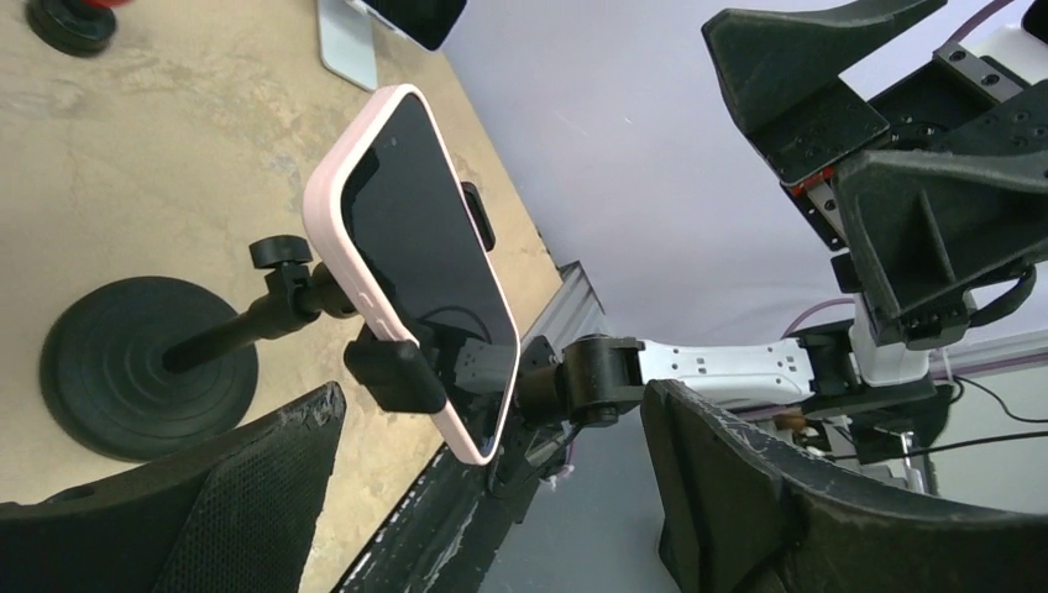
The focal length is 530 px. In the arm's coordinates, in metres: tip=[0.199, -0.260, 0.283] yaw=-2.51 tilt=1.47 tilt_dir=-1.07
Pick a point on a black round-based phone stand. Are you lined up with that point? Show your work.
Black round-based phone stand: pixel (136, 410)
Spot straight below the gripper: (123, 512)
Gap right in the image ≈ -0.017 m (as if seen from straight overhead; perspective puts the point's pixel right of the landing spot)
Gap up in the image ≈ 0.050 m
Image right, in the arm's axes = (cos(yaw), sin(yaw)) = (cos(-2.51), sin(-2.51)) = (-0.807, -0.590)
Image up, in the arm's axes = (-sin(yaw), cos(yaw)) = (0.590, -0.807)
Move = gap right × image right + gap up × image up = -0.017 × (-0.807, -0.590) + 0.050 × (0.590, -0.807) = (0.043, -0.030) m
New position = tip + move = (0.199, -0.260) + (0.043, -0.030) = (0.242, -0.290) m
Length of the move = √(0.043² + (-0.030)²) = 0.052 m
Lined up (within 0.02 m)? 0.052 ≥ 0.02, so no
